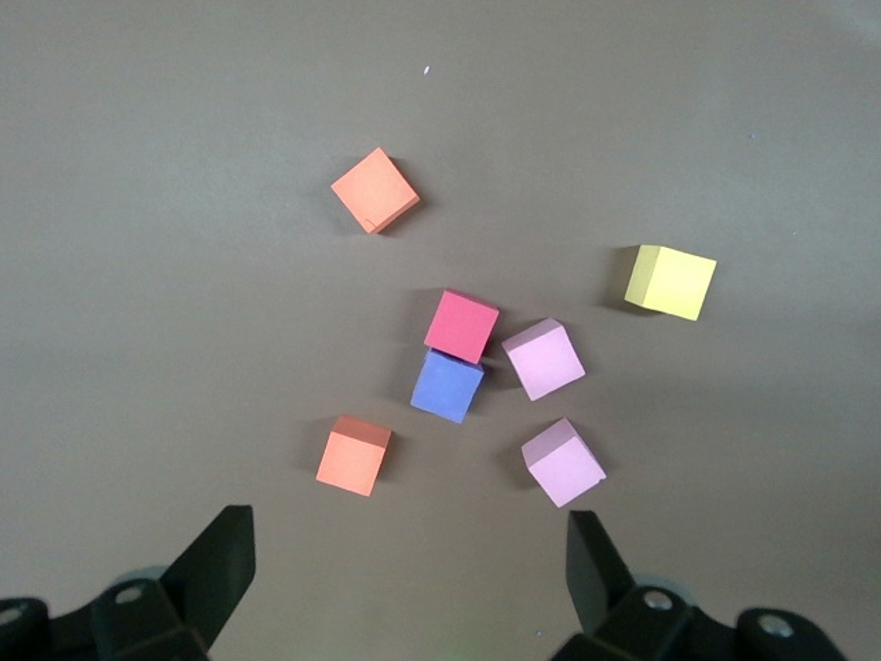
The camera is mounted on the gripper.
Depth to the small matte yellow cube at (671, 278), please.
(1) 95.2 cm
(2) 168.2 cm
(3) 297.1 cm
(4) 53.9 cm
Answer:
(4)
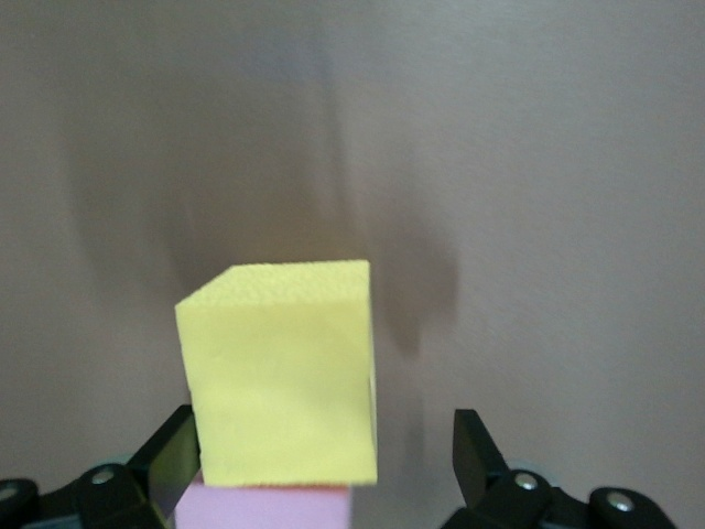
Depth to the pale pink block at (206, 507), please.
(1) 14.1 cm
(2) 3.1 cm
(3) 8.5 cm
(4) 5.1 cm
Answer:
(1)
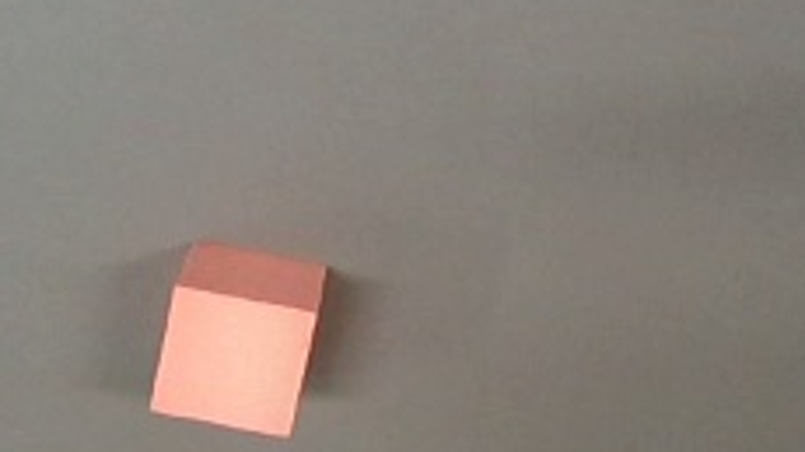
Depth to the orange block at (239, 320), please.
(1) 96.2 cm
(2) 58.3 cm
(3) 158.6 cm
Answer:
(2)
